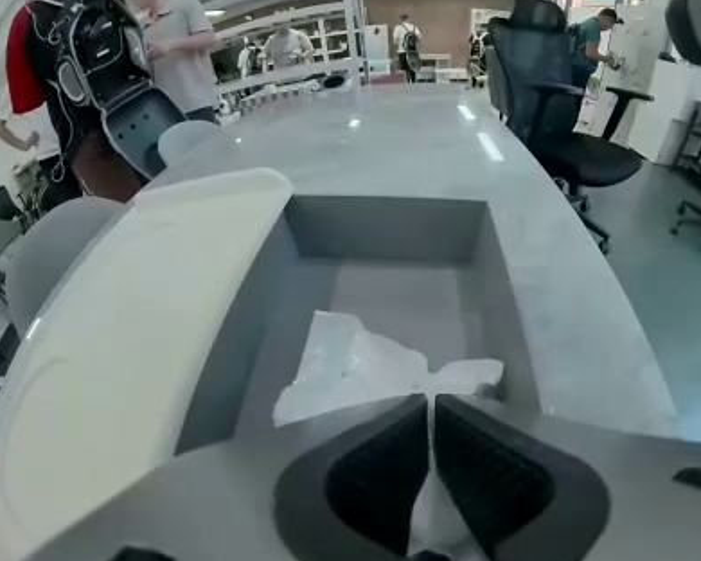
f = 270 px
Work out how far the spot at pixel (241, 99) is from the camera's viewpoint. It's 2760 mm away.
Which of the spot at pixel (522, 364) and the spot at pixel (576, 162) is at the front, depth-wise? It's the spot at pixel (522, 364).
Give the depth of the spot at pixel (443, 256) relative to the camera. Close to 189 mm.
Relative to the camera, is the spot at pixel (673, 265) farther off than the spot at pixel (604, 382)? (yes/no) Yes
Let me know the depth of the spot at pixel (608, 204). Close to 1234 mm.
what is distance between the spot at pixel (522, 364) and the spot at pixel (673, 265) Best guess: 1779 mm.
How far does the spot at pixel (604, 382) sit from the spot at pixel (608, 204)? Looks like 1999 mm.
